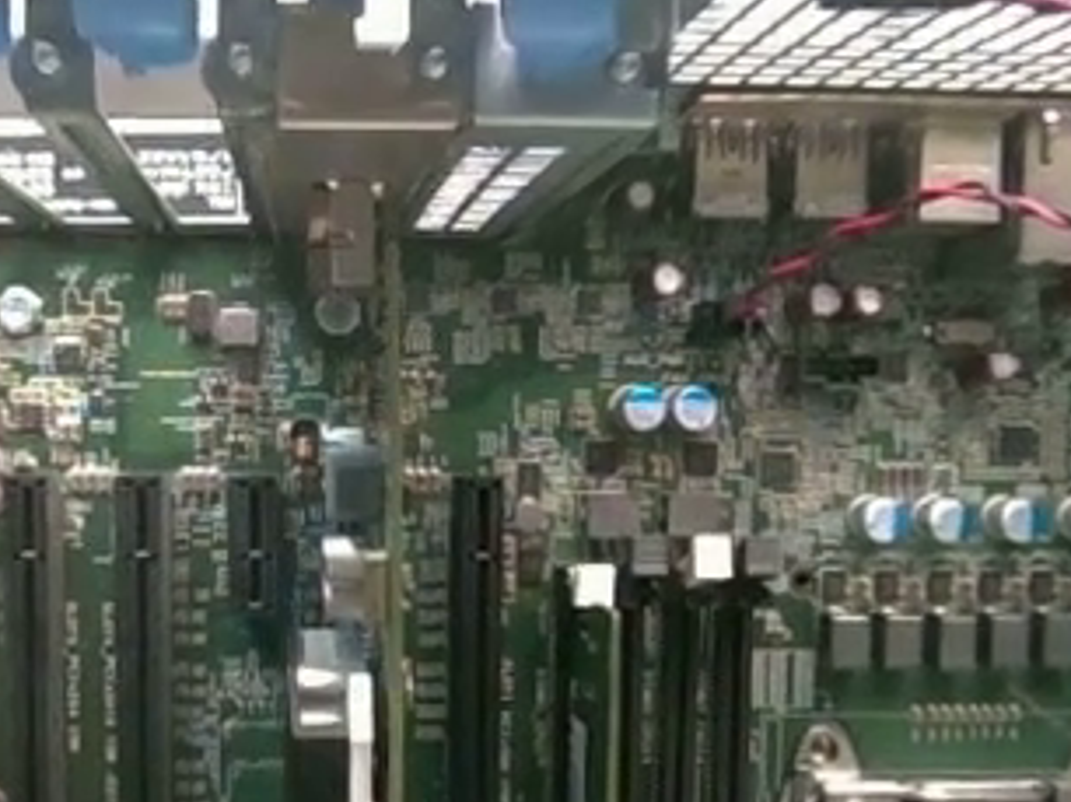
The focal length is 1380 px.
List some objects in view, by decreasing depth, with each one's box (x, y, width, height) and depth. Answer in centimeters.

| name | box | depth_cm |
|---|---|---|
| black RAM slot | [228, 473, 62, 171] | 25.4 |
| blue capacitor | [668, 385, 53, 49] | 25.1 |
| blue capacitor | [612, 385, 60, 49] | 25.1 |

